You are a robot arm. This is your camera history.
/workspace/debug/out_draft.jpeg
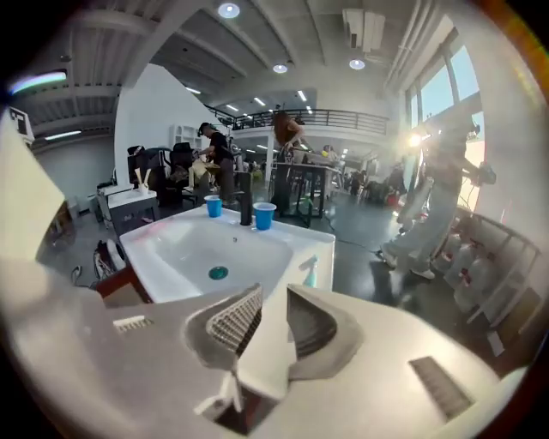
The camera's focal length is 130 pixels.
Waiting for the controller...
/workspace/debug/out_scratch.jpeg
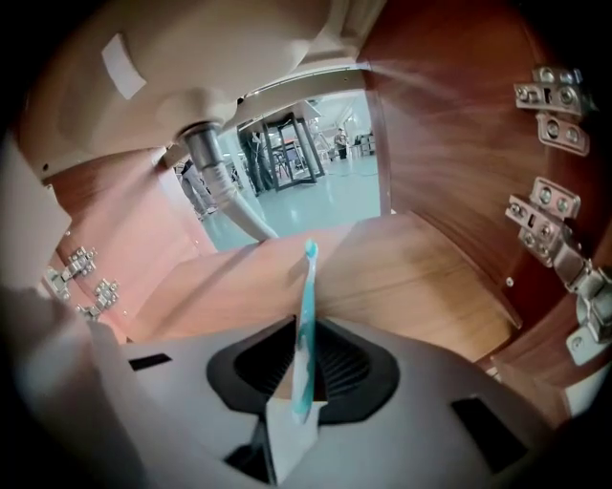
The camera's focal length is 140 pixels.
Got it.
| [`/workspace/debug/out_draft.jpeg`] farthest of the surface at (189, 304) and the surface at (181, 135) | surface at (181, 135) |
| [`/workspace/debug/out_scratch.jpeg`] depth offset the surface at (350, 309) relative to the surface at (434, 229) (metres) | -0.04 |
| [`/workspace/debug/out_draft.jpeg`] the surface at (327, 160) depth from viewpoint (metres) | 1.20 |
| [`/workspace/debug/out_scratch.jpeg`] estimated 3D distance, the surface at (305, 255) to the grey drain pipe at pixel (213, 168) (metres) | 0.17 |
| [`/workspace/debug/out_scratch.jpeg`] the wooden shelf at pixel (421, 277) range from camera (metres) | 0.12 |
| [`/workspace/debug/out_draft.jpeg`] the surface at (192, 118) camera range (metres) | 2.81 |
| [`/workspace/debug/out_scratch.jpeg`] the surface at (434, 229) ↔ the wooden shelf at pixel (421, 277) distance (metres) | 0.09 |
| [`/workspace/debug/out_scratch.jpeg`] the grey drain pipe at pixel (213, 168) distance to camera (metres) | 0.15 |
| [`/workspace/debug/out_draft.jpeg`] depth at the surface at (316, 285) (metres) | 0.23 |
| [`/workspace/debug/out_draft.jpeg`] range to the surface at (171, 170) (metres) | 1.93 |
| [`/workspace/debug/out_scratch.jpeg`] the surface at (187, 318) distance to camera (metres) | 0.15 |
